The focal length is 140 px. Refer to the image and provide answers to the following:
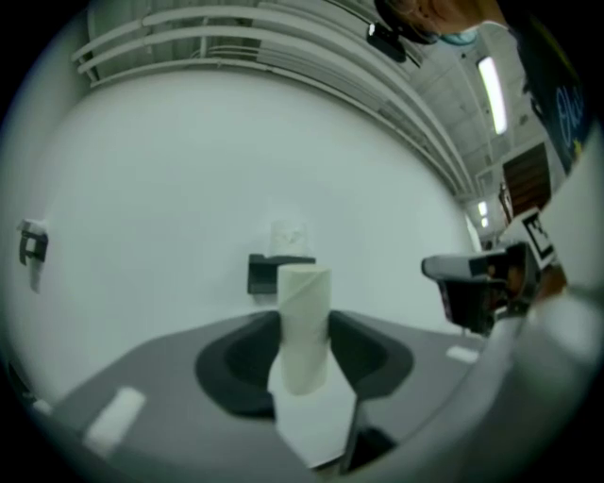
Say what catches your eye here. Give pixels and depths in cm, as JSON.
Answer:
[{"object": "tube", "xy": [305, 324], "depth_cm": 8.6}]

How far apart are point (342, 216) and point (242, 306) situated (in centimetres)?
48.7

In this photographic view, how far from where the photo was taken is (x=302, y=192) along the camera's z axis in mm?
530

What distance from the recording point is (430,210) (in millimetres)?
1086

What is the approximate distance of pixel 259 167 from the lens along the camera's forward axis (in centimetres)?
48.7

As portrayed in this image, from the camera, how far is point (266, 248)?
421mm

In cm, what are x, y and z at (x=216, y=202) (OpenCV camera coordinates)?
(-27.1, -11.9, 39.6)

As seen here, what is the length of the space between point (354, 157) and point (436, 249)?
100.0cm

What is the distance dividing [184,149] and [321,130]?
714 millimetres

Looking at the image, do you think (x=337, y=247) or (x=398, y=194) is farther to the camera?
(x=398, y=194)

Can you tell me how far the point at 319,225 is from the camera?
51.8cm

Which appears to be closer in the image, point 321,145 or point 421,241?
point 321,145

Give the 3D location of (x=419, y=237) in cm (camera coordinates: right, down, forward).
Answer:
(80.3, -2.1, 82.7)

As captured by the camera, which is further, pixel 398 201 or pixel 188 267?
pixel 398 201

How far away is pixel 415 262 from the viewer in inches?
28.69

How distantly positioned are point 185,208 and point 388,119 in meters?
2.04

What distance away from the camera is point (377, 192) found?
73.9 centimetres

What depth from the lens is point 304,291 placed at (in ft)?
0.28
